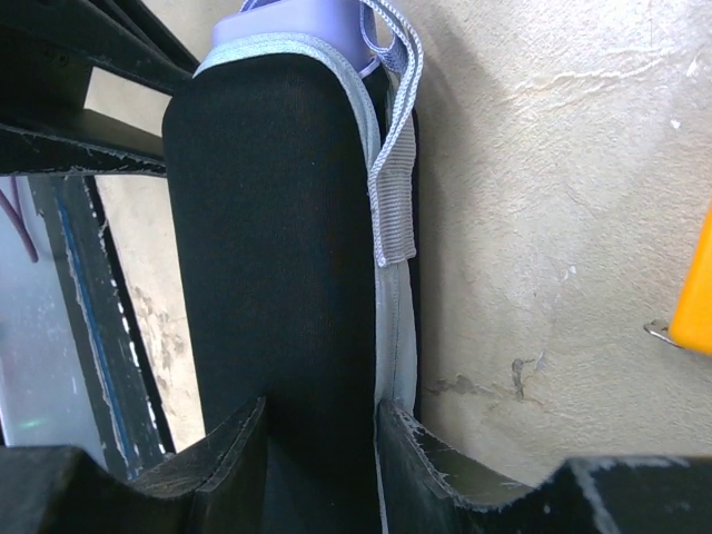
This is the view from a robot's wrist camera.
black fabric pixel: (277, 223)
